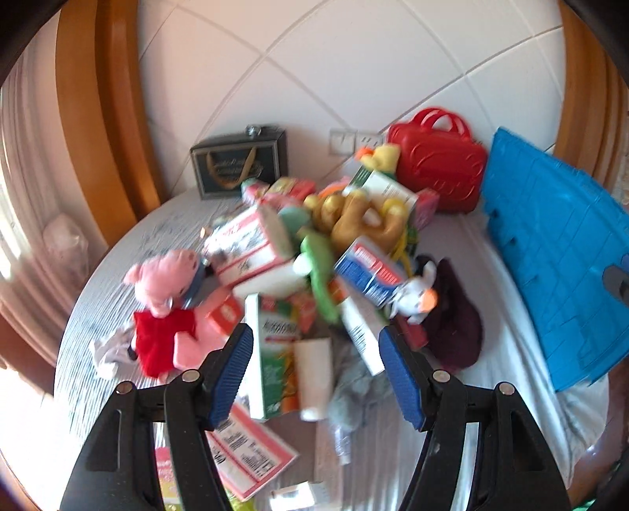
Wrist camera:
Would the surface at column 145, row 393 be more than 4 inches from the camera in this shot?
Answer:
No.
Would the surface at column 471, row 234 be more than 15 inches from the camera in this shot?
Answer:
Yes.
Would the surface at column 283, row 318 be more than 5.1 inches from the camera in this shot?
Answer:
Yes.
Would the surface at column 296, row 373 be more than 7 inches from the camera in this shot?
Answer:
Yes.
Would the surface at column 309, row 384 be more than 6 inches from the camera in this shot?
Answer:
Yes.
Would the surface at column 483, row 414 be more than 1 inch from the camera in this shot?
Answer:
Yes.
